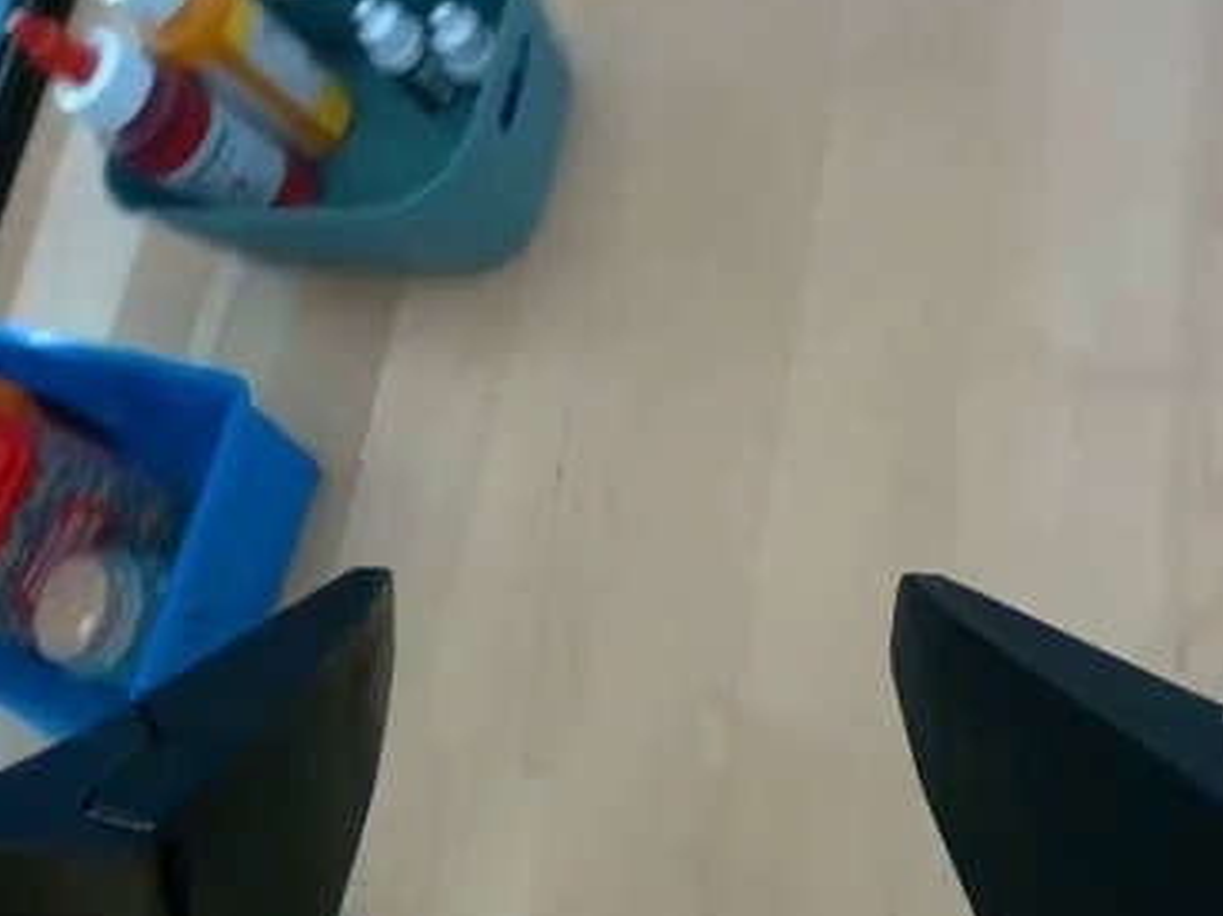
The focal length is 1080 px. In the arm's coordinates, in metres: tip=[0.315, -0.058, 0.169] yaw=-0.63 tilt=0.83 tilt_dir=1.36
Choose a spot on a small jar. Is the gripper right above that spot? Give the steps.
Small jar: pixel (98, 587)
Where the gripper would land: (891, 765)
Offset right in the image ≈ -0.207 m
Offset up in the image ≈ 0.053 m
Image right, in the arm's axes = (cos(yaw), sin(yaw)) = (cos(-0.63), sin(-0.63)) = (0.808, -0.589)
Image up, in the arm's axes = (-sin(yaw), cos(yaw)) = (0.589, 0.808)
Move = offset right * image right + offset up * image up = -0.207 * (0.808, -0.589) + 0.053 * (0.589, 0.808) = (-0.136, 0.165) m
New position = tip + move = (0.315, -0.058) + (-0.136, 0.165) = (0.179, 0.107) m
Distance to move = sqrt((-0.136)^2 + 0.165^2) = 0.214 m
Lined up (within 0.02 m)? 0.214 >= 0.02, so no
